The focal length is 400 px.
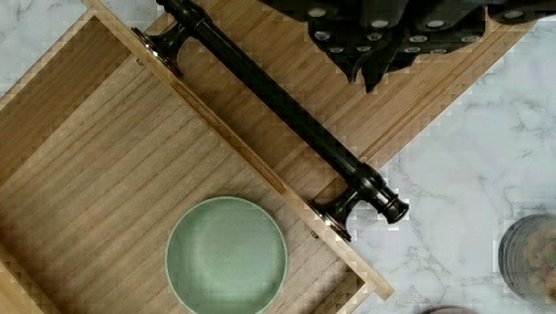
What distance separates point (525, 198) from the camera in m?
0.433

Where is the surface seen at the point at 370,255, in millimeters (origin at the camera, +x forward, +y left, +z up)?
(441, -94, -112)

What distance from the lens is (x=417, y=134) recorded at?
42.9 cm

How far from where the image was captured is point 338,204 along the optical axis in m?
0.350

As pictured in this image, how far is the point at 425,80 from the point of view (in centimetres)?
43.4

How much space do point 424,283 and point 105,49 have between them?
41.1 cm

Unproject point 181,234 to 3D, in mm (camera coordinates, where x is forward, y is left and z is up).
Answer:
(390, 99, -79)

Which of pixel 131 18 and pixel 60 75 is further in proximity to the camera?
pixel 131 18

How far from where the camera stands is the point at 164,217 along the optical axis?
1.401 feet

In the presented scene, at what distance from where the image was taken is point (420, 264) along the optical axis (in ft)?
1.431

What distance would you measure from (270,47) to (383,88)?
0.431 ft

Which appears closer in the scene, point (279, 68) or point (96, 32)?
point (96, 32)

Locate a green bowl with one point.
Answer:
(226, 255)

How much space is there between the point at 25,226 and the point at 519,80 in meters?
0.558

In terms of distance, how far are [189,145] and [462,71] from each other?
301 millimetres

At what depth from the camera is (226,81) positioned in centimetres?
44.7

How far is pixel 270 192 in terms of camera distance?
422 mm
